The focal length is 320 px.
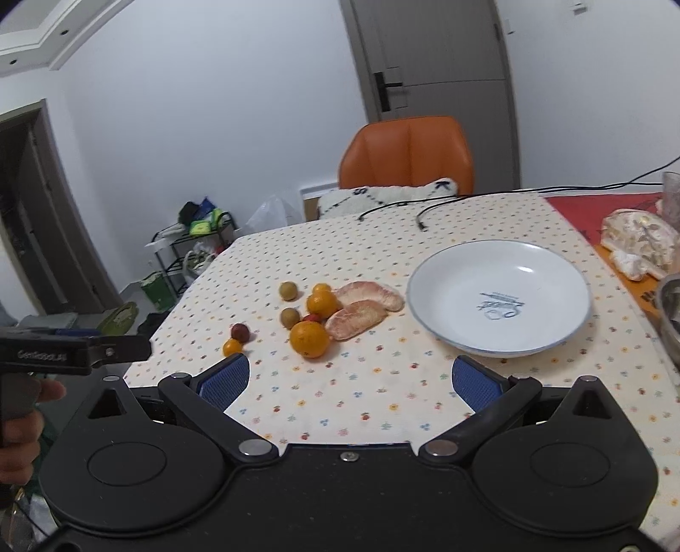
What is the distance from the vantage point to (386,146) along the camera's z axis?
1027 millimetres

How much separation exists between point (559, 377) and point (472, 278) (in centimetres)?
17.6

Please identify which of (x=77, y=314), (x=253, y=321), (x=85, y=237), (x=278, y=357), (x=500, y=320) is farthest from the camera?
(x=77, y=314)

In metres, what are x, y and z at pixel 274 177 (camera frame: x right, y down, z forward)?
(-0.467, -0.647, 1.875)

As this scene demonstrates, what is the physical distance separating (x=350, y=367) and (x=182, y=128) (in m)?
2.10

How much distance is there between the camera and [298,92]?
1.58 metres

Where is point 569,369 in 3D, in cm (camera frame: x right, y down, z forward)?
(20.9, 8.4, 24.0)

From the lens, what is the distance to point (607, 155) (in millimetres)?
782

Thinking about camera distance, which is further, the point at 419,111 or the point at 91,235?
the point at 91,235

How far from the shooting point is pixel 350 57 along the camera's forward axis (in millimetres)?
1451

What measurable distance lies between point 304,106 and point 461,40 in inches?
39.07

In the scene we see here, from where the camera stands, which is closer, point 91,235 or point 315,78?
point 315,78

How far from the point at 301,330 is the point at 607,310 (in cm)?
35.4

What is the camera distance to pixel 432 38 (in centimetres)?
133.3

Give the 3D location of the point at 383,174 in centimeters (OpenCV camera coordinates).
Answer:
(12.0, -37.2, 106.2)

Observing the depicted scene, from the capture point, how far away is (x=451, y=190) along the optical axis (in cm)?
88.4

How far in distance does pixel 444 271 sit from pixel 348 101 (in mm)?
1581

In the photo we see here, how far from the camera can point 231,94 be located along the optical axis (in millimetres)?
1600

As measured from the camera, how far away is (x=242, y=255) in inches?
25.38

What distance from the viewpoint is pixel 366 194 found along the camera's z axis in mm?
1002

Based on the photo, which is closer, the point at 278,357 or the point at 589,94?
the point at 278,357

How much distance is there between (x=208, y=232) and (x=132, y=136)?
3.360 feet

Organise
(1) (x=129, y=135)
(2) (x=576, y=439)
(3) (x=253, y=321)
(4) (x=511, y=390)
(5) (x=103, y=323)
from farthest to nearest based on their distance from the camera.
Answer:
(5) (x=103, y=323) → (1) (x=129, y=135) → (3) (x=253, y=321) → (4) (x=511, y=390) → (2) (x=576, y=439)
